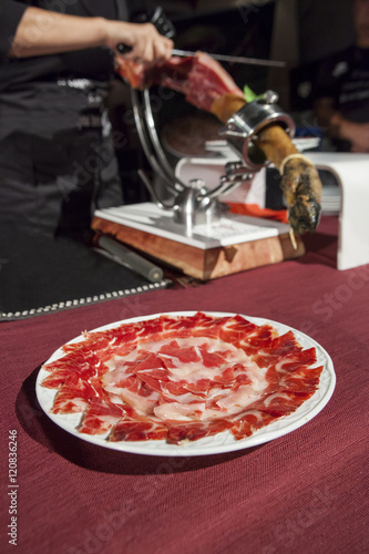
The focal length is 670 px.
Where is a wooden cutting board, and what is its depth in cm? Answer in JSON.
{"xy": [207, 255], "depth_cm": 106.3}
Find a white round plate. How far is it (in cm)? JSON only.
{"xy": [219, 438], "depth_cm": 64.5}
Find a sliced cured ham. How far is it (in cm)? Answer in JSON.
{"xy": [181, 379], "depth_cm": 73.4}
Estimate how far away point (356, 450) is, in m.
0.694
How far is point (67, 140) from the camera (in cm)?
158.5
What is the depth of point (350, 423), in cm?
71.6
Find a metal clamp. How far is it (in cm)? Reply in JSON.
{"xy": [253, 126], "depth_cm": 103.5}
